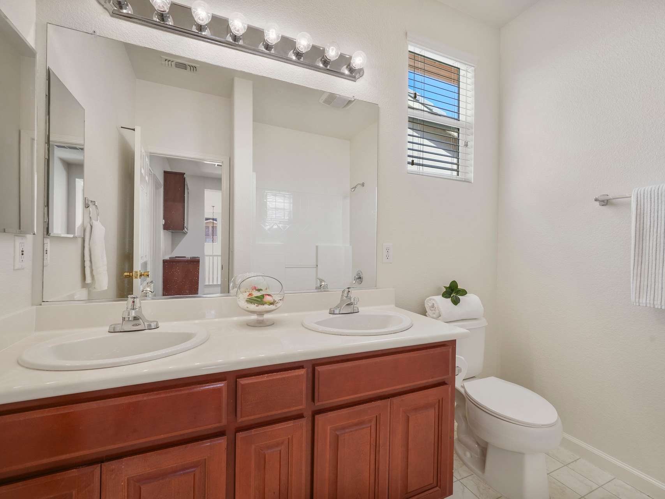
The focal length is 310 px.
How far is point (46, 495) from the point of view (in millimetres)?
784

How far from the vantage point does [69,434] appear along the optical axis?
0.80 m

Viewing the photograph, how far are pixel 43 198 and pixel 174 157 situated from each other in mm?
498

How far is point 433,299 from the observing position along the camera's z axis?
72.6 inches

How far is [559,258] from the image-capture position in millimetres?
1867

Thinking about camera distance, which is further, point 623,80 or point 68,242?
point 623,80

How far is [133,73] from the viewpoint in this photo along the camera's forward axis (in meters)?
1.37

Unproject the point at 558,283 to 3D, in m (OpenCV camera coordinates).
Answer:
(1.38, 0.21, 1.88)

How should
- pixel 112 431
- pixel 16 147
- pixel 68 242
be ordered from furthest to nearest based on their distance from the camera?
1. pixel 68 242
2. pixel 16 147
3. pixel 112 431

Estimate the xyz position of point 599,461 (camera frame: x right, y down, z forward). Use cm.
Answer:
(143, 114, 165)

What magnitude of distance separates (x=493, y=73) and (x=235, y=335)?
8.13ft

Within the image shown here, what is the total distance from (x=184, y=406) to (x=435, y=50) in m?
2.35

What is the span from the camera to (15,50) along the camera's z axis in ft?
3.41

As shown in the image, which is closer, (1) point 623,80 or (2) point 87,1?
(2) point 87,1

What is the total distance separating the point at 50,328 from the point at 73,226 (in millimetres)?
401

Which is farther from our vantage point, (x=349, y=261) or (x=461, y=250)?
(x=461, y=250)

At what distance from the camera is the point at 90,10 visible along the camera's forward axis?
51.1 inches

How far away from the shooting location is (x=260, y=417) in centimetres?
100

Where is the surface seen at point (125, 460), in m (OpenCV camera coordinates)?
(-0.56, 0.57, 0.85)

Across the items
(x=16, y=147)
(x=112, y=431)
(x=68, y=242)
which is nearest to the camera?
(x=112, y=431)

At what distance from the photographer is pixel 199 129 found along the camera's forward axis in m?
1.45

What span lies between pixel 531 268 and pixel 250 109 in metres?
1.96

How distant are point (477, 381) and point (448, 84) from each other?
1940 millimetres
